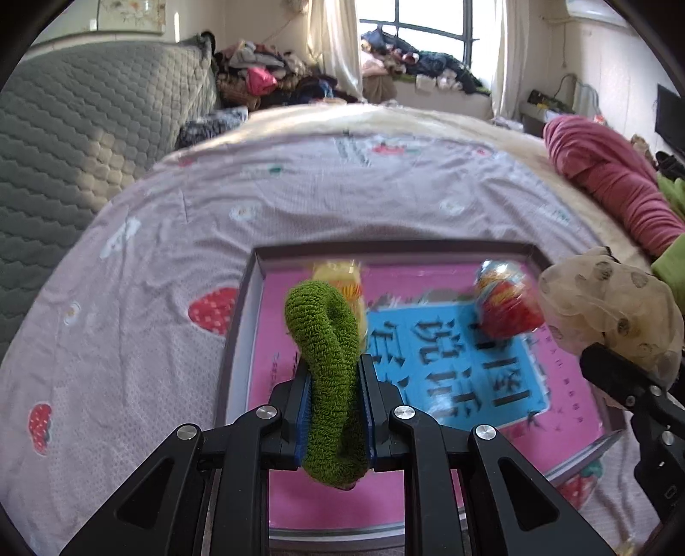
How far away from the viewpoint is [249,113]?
112.6cm

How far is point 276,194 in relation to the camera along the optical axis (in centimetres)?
34.0

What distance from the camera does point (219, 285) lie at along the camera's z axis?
0.239m

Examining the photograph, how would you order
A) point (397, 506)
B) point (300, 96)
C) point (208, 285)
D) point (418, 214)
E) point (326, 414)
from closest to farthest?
point (326, 414) < point (397, 506) < point (208, 285) < point (418, 214) < point (300, 96)

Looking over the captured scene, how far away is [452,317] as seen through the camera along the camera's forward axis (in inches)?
8.24

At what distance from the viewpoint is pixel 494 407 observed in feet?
0.507

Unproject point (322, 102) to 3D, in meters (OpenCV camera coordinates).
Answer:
(-0.098, -1.162, 1.302)

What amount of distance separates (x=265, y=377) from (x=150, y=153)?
865 mm

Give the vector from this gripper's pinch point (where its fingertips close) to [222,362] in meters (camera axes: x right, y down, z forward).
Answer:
(-0.075, 0.010, 0.026)

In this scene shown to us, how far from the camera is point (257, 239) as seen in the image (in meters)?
0.279

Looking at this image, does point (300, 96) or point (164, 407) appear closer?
point (164, 407)

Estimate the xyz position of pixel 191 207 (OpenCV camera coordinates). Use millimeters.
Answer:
(-221, -129, 340)

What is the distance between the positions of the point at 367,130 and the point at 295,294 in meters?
0.723

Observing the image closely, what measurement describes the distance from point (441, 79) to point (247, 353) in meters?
2.813

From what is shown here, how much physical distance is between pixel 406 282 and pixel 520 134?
1521 millimetres

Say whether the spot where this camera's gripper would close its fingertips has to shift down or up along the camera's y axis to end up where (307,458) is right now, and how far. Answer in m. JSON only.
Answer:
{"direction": "down", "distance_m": 0.030}

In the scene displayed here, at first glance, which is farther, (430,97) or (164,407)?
(430,97)

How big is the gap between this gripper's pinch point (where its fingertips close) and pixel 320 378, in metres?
0.031

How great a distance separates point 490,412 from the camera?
0.500 ft

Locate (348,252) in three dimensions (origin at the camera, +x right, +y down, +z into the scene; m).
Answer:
(0.009, -0.038, 0.241)

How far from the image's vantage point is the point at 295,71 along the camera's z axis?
1.211 metres

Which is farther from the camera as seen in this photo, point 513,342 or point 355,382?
point 513,342

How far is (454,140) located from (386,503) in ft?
2.608

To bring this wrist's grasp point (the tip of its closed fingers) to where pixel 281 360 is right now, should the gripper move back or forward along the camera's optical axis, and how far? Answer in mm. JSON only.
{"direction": "forward", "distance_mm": 57}

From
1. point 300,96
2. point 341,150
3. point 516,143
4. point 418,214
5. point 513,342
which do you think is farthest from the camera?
point 300,96

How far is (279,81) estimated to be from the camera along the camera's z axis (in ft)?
3.773
